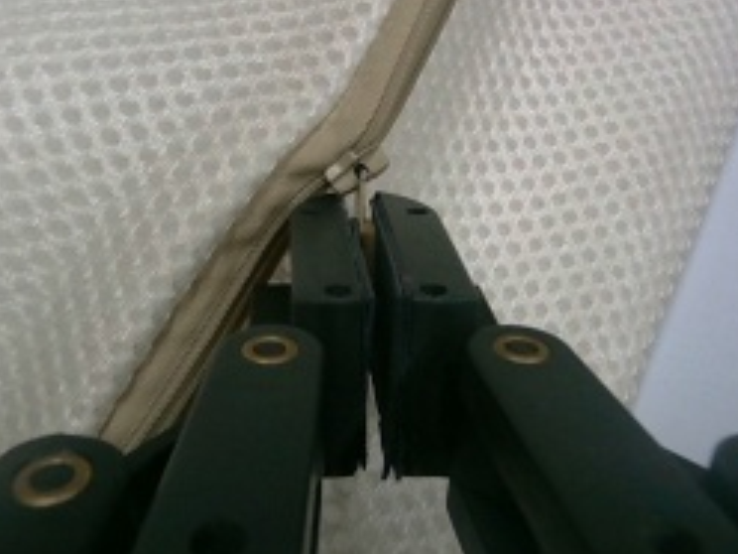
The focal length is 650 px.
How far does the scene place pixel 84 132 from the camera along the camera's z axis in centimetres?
10.2

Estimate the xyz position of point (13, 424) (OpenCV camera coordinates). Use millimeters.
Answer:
(-54, 22, 94)

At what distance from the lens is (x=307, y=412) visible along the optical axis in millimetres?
63

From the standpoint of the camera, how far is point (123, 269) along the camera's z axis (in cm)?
9.9

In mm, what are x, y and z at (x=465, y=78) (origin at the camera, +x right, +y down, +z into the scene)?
(19, -40, 133)

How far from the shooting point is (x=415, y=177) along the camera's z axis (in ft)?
0.401

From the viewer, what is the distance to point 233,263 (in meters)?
0.102

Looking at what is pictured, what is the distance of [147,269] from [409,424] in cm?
4.8

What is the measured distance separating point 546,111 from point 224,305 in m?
0.079

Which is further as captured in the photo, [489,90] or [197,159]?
[489,90]

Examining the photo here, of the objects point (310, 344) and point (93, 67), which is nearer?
point (310, 344)

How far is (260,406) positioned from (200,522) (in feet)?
0.050

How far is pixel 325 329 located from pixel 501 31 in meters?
0.093

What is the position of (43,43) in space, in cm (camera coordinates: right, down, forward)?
(-5.6, -4.0, 10.6)

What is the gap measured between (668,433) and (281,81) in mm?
96

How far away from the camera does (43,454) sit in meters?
0.059

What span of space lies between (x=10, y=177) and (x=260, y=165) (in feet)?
0.131

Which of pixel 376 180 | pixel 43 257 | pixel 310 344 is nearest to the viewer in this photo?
pixel 310 344

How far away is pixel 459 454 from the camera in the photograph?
3.08 inches

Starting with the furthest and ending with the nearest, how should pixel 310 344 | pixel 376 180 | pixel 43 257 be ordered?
pixel 376 180 > pixel 43 257 > pixel 310 344

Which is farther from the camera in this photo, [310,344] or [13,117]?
[13,117]

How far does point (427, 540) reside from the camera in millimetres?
101

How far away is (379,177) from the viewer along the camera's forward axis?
12.0 cm
